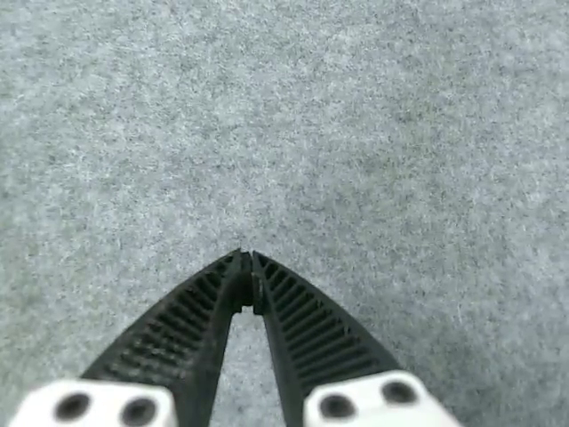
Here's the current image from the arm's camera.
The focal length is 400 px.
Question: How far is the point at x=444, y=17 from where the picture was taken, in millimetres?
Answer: approximately 206 millimetres

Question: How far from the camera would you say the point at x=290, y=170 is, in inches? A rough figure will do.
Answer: approximately 7 inches

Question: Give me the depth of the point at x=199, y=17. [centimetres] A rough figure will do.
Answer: approximately 20 centimetres

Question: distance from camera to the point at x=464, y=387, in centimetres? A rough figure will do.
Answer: approximately 17 centimetres

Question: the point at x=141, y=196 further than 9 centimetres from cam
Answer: yes

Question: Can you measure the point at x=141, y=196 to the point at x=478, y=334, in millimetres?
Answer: approximately 159 millimetres

